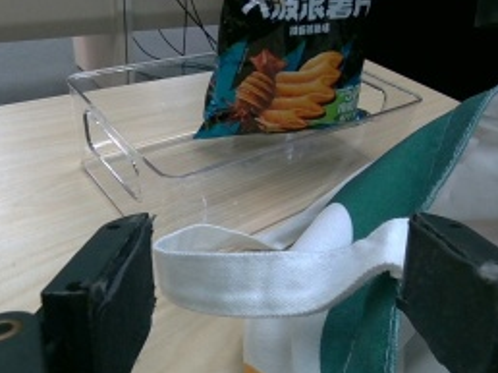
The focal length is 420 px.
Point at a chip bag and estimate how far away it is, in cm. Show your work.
Position in the image: (284, 80)
Edge pixels: (219, 57), (361, 57)
Size in pixels = 361 − 219 = 142 px
Real size ≈ 12.0 cm
Depth = focal length × real size ÷ size in pixels = 420 × 12.0 ÷ 142 = 35.5 cm
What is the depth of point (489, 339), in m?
0.069
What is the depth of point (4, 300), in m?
0.245
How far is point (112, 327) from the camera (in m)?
0.073
